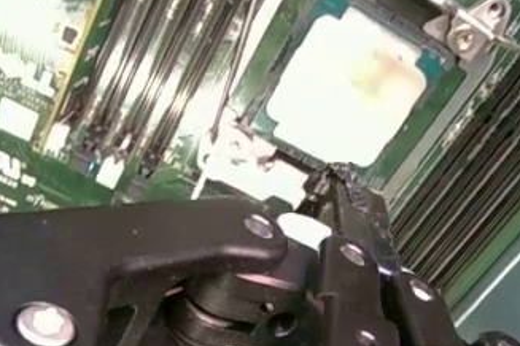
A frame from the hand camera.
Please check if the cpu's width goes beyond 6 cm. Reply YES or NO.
NO
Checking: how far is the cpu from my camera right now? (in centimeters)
approx. 21.0 cm
